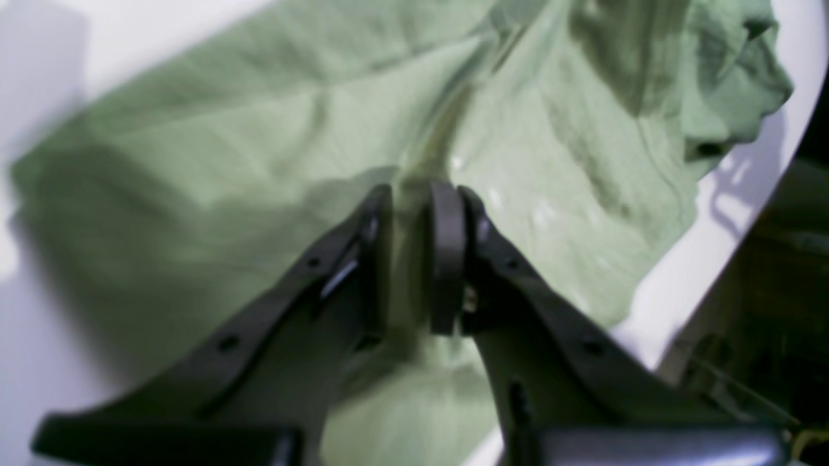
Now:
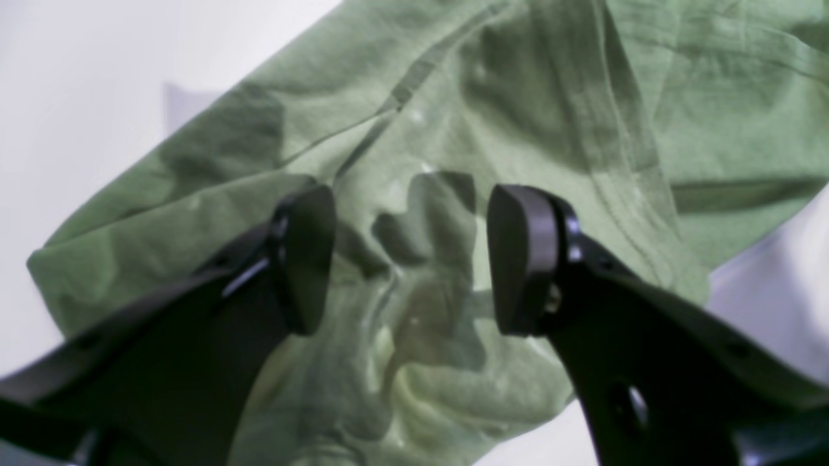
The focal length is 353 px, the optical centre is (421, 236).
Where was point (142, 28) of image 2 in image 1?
out of view
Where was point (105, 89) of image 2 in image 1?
out of view
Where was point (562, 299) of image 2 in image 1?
on the gripper
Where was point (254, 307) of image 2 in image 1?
on the gripper
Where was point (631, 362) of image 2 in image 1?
on the gripper
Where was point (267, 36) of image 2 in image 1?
out of view
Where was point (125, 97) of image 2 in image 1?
out of view
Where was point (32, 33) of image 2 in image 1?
out of view
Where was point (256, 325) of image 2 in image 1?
on the gripper
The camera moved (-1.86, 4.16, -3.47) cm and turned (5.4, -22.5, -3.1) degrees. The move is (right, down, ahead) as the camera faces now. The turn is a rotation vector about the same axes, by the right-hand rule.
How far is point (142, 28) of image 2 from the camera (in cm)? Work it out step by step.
Same point in image 1: out of view, so can't triangulate
Depth by eye ≈ 14.0 cm
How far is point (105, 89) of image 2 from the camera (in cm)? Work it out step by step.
Same point in image 1: out of view, so can't triangulate
Depth by eye ≈ 14.2 cm
